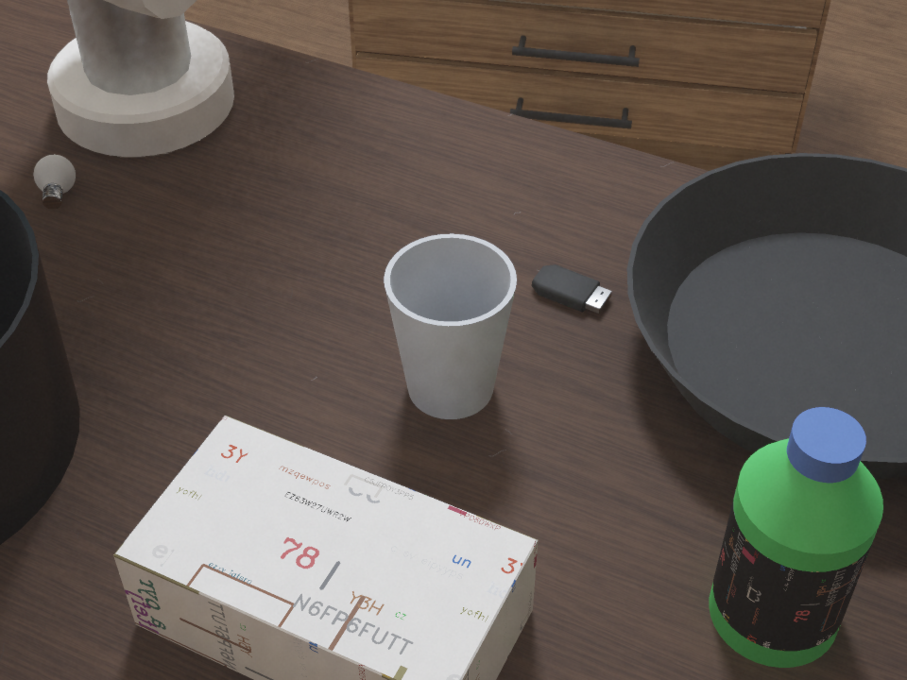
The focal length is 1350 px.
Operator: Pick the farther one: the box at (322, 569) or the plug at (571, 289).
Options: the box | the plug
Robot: the plug
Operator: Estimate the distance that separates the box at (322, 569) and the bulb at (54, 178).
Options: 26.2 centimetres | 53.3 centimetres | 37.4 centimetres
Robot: 37.4 centimetres
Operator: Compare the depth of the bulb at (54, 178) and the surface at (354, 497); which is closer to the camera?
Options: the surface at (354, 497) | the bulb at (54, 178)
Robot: the surface at (354, 497)
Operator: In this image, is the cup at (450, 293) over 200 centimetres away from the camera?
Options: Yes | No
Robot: No
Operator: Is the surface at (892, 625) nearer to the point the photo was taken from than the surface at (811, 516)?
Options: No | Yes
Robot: No
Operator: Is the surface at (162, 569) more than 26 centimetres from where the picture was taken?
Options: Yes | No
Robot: Yes
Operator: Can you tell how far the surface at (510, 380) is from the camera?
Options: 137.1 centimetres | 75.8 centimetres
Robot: 75.8 centimetres
